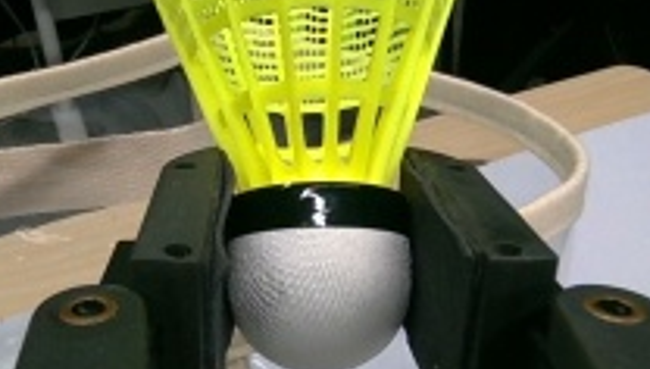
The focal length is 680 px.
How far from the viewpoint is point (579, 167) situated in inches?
6.50

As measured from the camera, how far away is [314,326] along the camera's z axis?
87 millimetres

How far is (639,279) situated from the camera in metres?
0.416

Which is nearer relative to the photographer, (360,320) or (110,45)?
(360,320)

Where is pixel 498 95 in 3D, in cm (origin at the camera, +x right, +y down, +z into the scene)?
(4.8, -2.5, 19.4)

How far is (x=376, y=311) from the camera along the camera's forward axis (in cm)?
9.0

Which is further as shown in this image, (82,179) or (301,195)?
(82,179)

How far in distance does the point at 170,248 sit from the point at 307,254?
0.020 meters

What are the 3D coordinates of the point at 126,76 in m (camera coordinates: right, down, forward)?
(-0.059, -0.032, 0.197)

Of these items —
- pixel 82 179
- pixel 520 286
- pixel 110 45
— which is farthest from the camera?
pixel 110 45

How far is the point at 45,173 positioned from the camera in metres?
0.225

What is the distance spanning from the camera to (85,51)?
179.2 centimetres

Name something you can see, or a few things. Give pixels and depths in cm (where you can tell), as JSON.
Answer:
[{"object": "yellow shuttlecock", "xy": [307, 67]}, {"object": "firm rounded white cork", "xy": [317, 298], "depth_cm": 8.8}]

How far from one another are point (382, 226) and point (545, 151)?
103 mm

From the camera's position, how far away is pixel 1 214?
230 millimetres

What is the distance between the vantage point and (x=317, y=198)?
92mm

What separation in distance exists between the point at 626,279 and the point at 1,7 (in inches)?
66.00

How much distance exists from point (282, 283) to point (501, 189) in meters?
0.407
